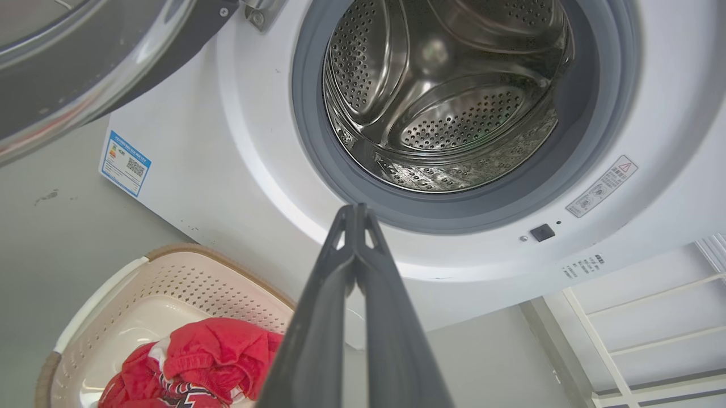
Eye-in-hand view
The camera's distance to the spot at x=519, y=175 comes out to 14.3 inches.
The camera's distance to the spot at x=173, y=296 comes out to 17.2 inches.
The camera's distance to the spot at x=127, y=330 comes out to 15.3 inches.
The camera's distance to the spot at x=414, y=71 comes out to 25.2 inches.
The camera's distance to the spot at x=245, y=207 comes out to 16.4 inches.
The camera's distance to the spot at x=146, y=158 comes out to 15.8 inches.
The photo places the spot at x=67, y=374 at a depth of 11.2 inches.
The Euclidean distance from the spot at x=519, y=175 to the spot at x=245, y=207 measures 15.2 inches.
